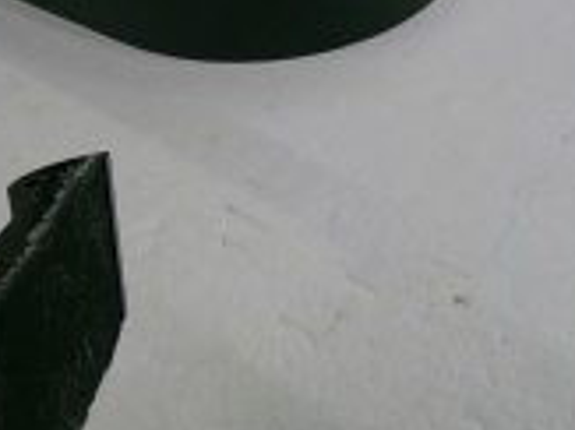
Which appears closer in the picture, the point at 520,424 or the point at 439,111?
the point at 520,424

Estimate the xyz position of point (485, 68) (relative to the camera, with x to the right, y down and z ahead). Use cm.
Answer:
(6.1, -4.5, 23.6)

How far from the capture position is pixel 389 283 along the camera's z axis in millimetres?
181

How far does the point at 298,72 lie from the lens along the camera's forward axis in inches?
9.46

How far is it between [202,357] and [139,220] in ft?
0.15

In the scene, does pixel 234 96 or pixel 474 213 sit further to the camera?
pixel 234 96

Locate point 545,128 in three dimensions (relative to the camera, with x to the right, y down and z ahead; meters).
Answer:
(0.073, -0.024, 0.215)

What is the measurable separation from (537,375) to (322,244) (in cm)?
6.0

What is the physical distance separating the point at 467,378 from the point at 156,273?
7.8cm

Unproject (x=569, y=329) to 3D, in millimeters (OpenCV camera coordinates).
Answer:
(63, 26, 169)

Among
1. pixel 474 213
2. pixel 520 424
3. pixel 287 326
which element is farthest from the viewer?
pixel 474 213

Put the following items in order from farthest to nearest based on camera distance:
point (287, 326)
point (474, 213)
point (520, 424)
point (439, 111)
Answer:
point (439, 111)
point (474, 213)
point (287, 326)
point (520, 424)

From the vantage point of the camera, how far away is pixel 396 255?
18.7cm

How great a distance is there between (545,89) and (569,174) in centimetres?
3.7

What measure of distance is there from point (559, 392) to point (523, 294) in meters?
0.03

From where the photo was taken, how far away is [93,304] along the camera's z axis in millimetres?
101

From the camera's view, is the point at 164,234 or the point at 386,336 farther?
the point at 164,234

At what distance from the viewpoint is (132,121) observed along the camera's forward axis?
0.23 meters

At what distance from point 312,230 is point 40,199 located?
0.352ft

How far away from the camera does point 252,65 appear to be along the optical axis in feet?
0.80

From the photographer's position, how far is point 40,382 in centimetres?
8.3

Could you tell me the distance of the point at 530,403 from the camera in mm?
157

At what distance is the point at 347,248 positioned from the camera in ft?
0.62
